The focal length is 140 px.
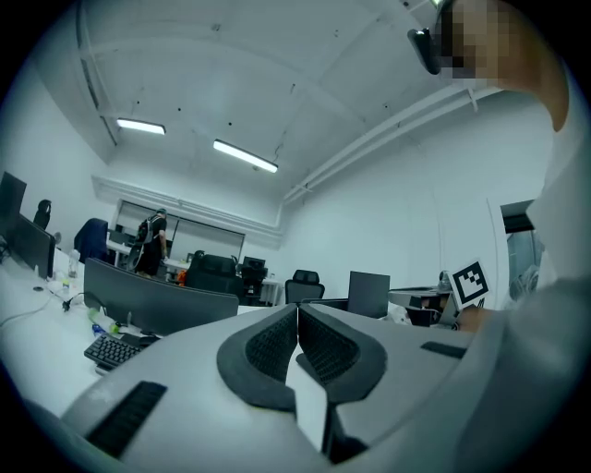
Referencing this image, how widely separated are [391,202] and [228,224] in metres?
3.472

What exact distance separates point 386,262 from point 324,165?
174.0 cm

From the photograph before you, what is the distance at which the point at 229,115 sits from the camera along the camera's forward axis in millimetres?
1859

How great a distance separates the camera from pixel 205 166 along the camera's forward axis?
117.98 inches

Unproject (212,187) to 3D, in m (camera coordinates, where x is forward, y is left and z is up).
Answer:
(3.085, 2.098, 1.230)

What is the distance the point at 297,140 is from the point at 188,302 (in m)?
2.820

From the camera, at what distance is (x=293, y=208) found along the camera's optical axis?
3.823 metres

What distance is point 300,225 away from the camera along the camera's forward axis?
10.657ft

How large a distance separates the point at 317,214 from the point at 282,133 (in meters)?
1.696

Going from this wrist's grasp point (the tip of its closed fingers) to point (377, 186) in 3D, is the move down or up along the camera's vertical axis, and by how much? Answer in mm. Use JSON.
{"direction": "up", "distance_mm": 734}

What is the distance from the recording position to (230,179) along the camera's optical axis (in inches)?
129.99

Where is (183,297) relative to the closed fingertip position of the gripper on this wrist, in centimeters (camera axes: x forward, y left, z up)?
(36.0, 49.1, -20.8)

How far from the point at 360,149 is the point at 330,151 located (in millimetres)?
793

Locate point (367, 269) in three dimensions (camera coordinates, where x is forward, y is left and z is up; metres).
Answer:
(1.561, -0.867, -0.405)

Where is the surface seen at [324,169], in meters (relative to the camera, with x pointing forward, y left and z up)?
(2.198, -0.473, 1.125)

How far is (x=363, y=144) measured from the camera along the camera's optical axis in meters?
1.747

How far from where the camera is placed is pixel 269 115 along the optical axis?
6.150ft

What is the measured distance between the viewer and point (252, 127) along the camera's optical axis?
2099 mm

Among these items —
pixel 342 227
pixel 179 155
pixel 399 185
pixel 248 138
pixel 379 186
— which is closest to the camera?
pixel 399 185

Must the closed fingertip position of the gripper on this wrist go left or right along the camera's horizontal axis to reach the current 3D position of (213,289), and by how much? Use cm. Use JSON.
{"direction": "left", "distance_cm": 75.5}

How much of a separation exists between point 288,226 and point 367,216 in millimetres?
2359

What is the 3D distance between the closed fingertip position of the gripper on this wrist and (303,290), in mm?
1763

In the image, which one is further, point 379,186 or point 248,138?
point 248,138

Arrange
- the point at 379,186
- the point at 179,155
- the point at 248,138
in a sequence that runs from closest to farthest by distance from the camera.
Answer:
1. the point at 379,186
2. the point at 248,138
3. the point at 179,155

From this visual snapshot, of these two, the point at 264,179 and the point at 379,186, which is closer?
the point at 379,186

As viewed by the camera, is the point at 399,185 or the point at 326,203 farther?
the point at 326,203

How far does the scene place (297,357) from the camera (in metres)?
0.528
